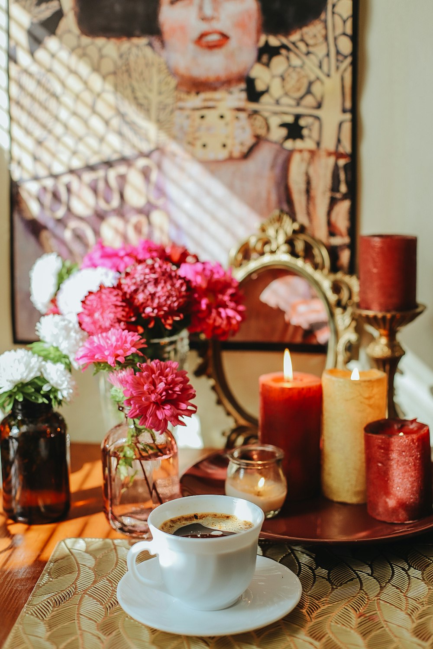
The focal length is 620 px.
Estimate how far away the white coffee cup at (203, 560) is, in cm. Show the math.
Opposite edges: (127, 553), (257, 553)
Real size ≈ 10.9 cm
Size in pixels = 257 - 127 = 130 px
Depth = focal length · real size / size in pixels = 620 · 10.9 / 130 = 52.0 cm
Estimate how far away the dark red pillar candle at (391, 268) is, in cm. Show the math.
Opposite edges: (387, 234), (387, 311)
Real size ≈ 10.7 cm
Size in pixels = 311 - 234 = 77 px
Depth = focal length · real size / size in pixels = 620 · 10.7 / 77 = 86.2 cm
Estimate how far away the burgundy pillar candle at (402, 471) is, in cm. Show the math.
Opposite edges: (396, 419), (400, 523)
Real size ≈ 11.4 cm
Size in pixels = √((400 - 396)² + (523 - 419)²) = 104 px
Depth = focal length · real size / size in pixels = 620 · 11.4 / 104 = 68.0 cm
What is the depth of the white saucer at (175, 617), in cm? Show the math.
Opposite edges: (117, 598), (301, 595)
Real size ≈ 16.0 cm
Size in pixels = √((301 - 117)² + (598 - 595)²) = 184 px
Depth = focal length · real size / size in pixels = 620 · 16.0 / 184 = 53.9 cm
